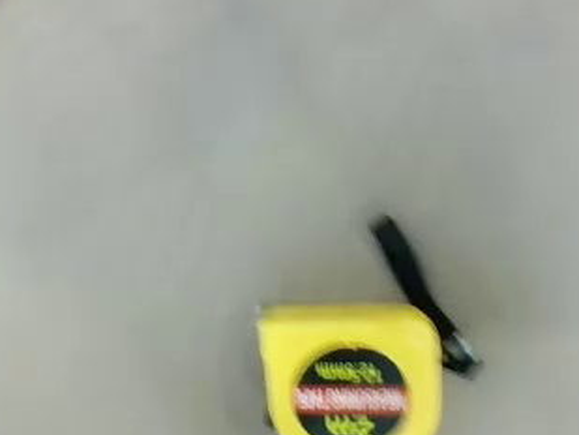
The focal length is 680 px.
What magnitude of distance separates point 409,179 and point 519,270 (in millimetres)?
47

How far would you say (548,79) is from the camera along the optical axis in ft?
0.65

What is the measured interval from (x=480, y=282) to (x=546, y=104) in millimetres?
61

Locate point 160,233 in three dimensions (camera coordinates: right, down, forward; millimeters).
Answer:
(-44, 5, 229)

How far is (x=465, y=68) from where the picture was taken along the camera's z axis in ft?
0.67

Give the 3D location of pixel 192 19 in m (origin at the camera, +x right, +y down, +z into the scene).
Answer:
(-0.032, -0.064, 0.215)

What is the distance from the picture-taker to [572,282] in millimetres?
209

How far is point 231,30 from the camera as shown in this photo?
8.41 inches

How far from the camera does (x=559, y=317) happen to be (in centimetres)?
21.1

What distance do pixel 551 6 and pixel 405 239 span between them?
3.42 inches

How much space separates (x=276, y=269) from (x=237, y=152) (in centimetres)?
4.0

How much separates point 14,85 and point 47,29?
0.02 metres

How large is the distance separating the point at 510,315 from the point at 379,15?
10.5 cm

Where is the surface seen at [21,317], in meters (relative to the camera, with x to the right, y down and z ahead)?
(-0.099, 0.035, 0.238)

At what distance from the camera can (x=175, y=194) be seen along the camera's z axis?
226 millimetres

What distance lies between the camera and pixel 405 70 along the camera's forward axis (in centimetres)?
20.6

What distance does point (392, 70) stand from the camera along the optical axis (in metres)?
0.21

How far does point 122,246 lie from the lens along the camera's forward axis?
231 mm
